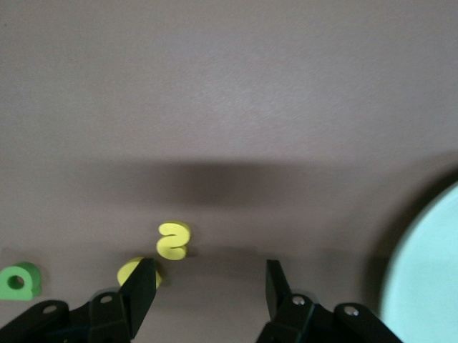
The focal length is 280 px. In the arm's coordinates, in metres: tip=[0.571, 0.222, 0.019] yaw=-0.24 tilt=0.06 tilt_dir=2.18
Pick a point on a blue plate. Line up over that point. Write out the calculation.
Blue plate: pixel (418, 307)
Going straight down, the gripper lands at: (216, 257)
Offset right in the picture ~ 0.133 m
Offset up in the picture ~ -0.031 m
Picture right, in the arm's axes = (cos(yaw), sin(yaw)) = (cos(-0.24), sin(-0.24)) = (0.971, -0.238)
Picture up, in the arm's axes = (-sin(yaw), cos(yaw)) = (0.238, 0.971)
Move = offset right * picture right + offset up * picture up = 0.133 * (0.971, -0.238) + (-0.031) * (0.238, 0.971) = (0.122, -0.062) m
New position = tip + move = (0.571, 0.222) + (0.122, -0.062) = (0.693, 0.160) m
Distance to move = sqrt(0.122**2 + (-0.062)**2) = 0.137 m
Lined up already (within 0.02 m)? 0.137 >= 0.02, so no
